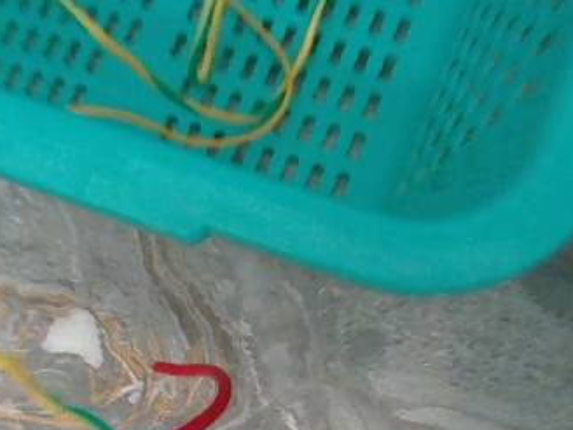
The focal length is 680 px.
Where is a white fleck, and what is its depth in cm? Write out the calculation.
Position in the image: (72, 334)
Edges: (50, 325), (100, 342)
Size in pixels = √((100 − 50)² + (342 − 325)²) = 53 px
True size ≈ 1.8 cm
Distance from the camera = focal length × true size ÷ size in pixels = 680 × 1.8 ÷ 53 = 23.1 cm
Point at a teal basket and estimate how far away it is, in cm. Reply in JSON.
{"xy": [430, 41], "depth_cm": 23.2}
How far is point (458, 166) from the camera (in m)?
0.162
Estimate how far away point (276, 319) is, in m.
0.227
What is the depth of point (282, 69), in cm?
23.6
